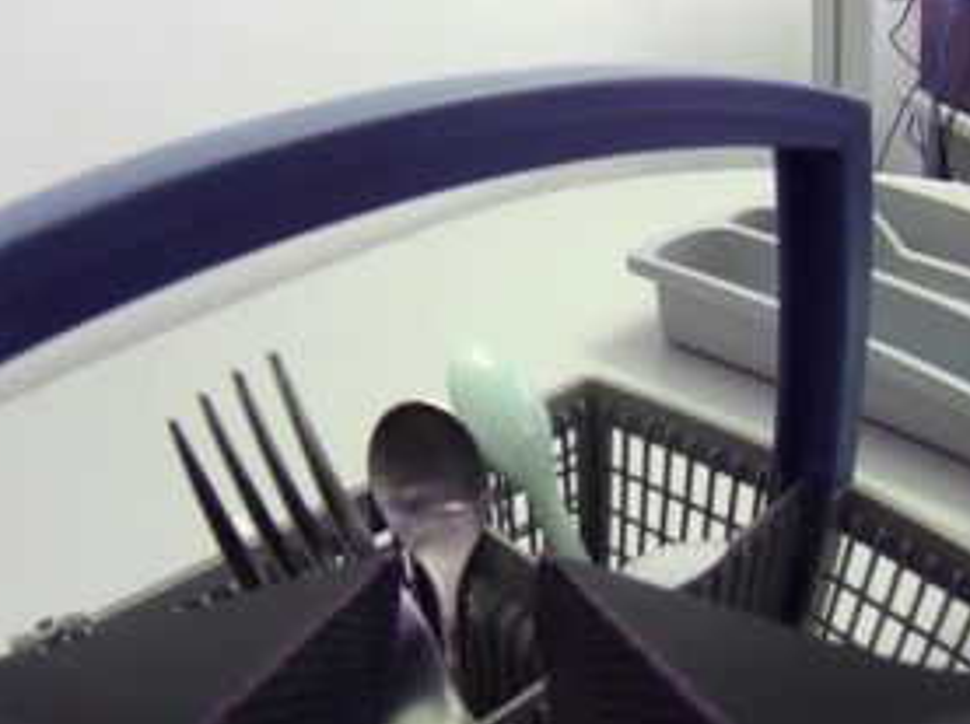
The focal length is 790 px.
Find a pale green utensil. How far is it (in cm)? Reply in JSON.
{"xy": [516, 414], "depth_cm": 19.6}
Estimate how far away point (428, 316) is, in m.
0.56
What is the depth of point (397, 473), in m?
0.18
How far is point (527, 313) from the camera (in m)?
0.55
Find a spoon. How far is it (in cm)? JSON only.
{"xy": [425, 466], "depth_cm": 18.1}
